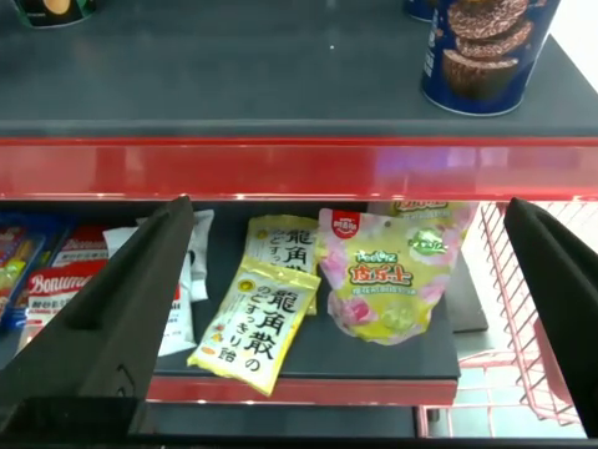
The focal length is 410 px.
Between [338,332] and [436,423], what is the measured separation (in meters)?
0.491

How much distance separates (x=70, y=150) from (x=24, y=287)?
1.804 feet

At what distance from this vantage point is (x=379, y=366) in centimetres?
57.4

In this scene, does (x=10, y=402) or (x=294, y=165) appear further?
(x=294, y=165)

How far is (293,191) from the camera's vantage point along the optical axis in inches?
9.93

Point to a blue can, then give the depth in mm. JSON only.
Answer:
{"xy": [486, 50], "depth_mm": 213}

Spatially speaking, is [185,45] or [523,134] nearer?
[523,134]

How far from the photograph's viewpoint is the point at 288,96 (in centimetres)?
26.5

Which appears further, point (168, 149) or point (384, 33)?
point (384, 33)

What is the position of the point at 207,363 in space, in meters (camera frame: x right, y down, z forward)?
(-0.126, 0.193, 0.575)

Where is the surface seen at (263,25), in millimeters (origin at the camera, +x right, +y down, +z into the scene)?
(-30, -170, 350)

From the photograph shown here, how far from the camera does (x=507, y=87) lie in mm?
230

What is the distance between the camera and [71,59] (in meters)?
0.320

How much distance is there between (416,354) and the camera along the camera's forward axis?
0.582 m

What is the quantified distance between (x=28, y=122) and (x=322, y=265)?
0.362 m

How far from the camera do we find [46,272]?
0.669 metres

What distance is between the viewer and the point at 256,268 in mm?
670

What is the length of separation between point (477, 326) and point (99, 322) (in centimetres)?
108.2
